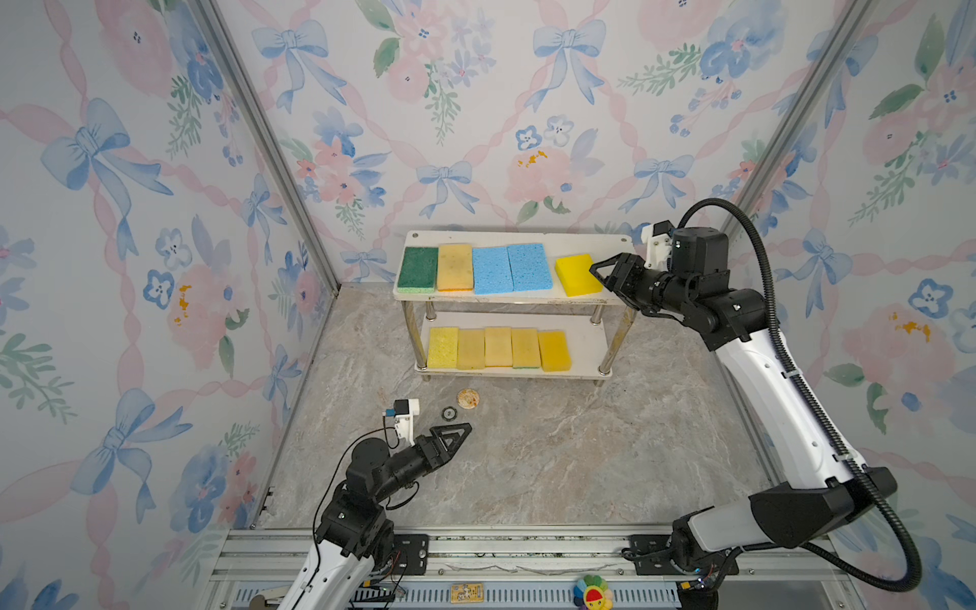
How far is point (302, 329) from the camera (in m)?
1.09
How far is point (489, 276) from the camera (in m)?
0.75
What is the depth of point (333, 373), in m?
1.03
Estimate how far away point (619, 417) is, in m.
0.95
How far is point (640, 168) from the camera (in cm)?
97.2
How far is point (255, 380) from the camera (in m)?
0.86
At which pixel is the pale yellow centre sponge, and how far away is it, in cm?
(471, 343), 99.1 cm
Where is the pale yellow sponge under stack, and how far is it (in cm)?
(454, 272), 74.4 cm
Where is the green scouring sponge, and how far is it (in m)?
(419, 268), 0.749 m
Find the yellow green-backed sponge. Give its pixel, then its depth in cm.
(524, 341), 98.9 cm
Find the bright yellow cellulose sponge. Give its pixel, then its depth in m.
(444, 351), 0.976 m
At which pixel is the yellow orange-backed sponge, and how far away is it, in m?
(498, 354), 0.963 m
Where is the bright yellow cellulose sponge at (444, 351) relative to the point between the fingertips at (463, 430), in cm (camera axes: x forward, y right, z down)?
22.4, -6.8, -14.1
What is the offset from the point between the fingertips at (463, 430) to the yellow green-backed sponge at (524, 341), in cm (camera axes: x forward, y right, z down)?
23.7, 14.1, -16.7
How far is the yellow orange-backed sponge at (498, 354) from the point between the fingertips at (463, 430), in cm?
26.1
